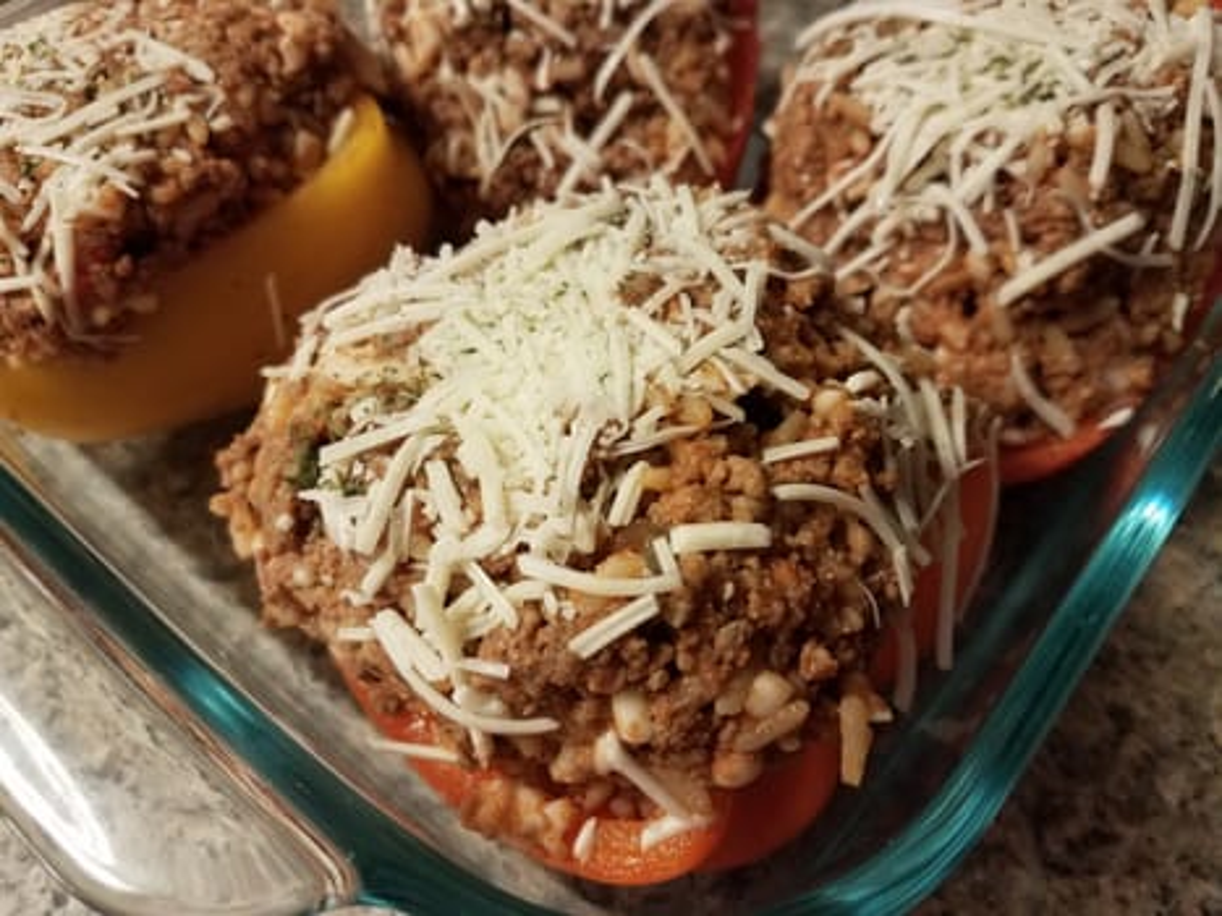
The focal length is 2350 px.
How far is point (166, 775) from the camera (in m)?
0.282
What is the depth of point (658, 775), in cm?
27.9
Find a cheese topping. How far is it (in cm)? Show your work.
Location: (563, 433)
Edge pixels: (323, 527), (856, 338)
Span in the image = sqrt((856 - 323)^2 + (527 - 338)^2) = 566 px
Real span: about 6.8 cm
Depth = focal length * real span / span in the image = 2350 * 6.8 / 566 = 28.2 cm
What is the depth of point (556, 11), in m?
0.350
